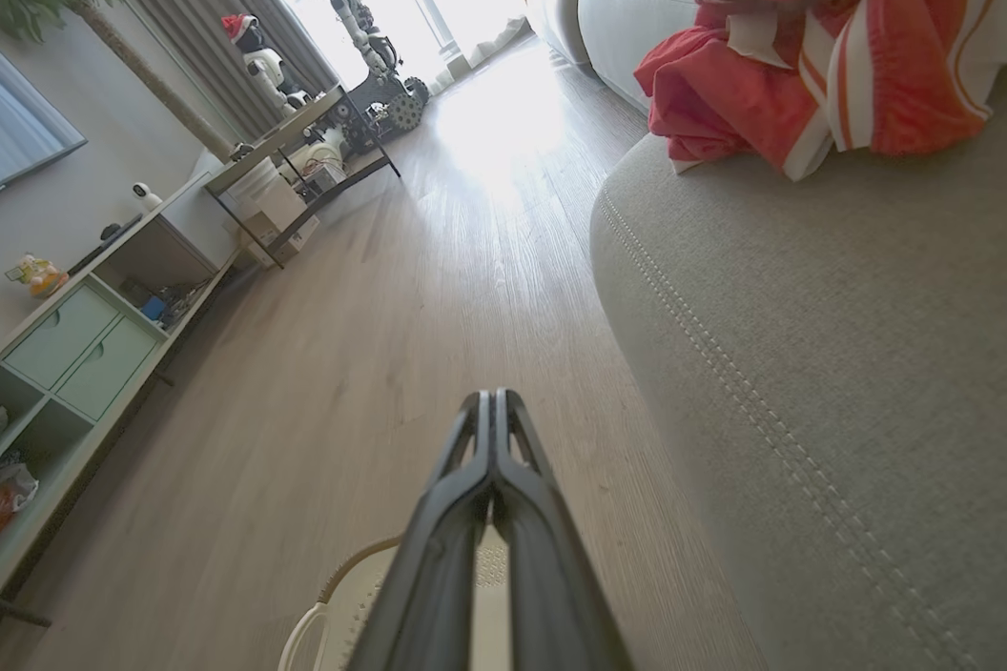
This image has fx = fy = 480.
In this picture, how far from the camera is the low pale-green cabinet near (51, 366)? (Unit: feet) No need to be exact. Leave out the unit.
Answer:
5
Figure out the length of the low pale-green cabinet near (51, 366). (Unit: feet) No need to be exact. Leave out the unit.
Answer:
1
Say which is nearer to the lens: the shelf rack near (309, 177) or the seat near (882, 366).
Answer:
seat
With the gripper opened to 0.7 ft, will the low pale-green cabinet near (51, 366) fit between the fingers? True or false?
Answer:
true
